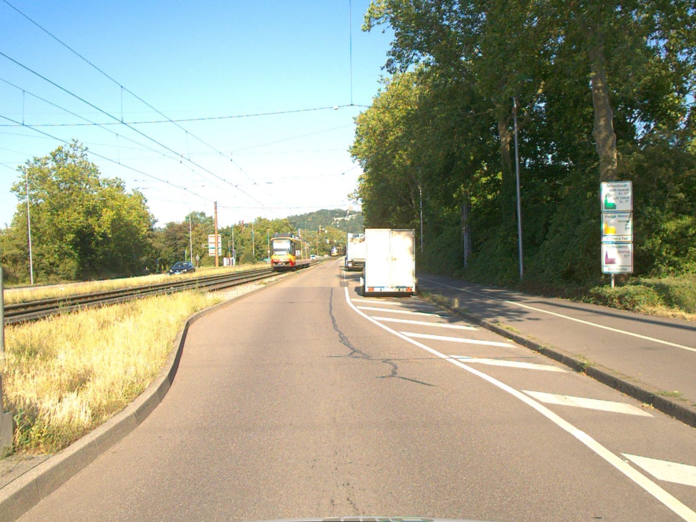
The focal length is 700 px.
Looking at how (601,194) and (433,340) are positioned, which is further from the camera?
(601,194)

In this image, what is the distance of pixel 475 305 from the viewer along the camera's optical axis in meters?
19.8

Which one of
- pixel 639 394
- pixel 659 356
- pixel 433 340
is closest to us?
pixel 639 394

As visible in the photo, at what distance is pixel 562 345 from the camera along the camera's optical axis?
36.4 feet

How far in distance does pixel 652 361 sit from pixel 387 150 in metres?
54.4

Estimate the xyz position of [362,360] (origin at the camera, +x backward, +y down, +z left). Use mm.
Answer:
(-10496, 1422, -216)

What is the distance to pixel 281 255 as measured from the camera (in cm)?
7237

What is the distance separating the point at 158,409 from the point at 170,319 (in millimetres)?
7594

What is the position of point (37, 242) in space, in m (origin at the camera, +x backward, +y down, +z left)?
(-68.91, -1.78, 30.62)

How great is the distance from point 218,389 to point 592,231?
48.9 feet

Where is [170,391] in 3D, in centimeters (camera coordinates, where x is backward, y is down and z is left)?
(-800, 142, 202)

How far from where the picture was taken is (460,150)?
37.0m

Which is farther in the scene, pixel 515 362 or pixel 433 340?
pixel 433 340

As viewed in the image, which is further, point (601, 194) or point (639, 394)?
point (601, 194)

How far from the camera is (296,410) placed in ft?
23.2

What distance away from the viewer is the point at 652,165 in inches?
765

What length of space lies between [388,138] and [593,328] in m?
43.6

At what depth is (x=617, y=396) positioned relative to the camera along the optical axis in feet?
25.6

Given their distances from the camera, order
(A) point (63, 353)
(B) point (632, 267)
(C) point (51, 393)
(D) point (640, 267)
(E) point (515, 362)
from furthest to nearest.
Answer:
(B) point (632, 267) → (D) point (640, 267) → (E) point (515, 362) → (A) point (63, 353) → (C) point (51, 393)

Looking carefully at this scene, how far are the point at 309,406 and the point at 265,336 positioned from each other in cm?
670

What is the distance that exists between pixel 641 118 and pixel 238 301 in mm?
15715

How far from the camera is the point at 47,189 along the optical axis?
227 ft

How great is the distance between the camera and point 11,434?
4.95 metres
